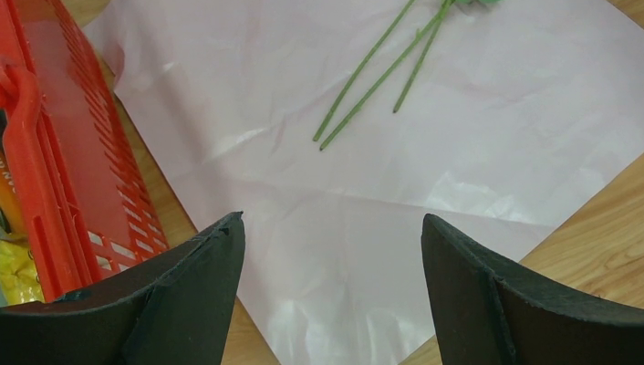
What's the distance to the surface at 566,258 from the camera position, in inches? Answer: Around 14.5 in.
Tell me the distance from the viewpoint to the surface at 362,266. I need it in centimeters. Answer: Depth: 37.7 cm.
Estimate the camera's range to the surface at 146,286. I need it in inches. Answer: About 3.1 in from the camera.
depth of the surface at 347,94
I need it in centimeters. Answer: Somewhere near 44.4 cm.
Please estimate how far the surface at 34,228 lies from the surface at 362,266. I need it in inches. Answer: It comes to 10.9 in.
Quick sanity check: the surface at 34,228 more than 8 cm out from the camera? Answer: Yep
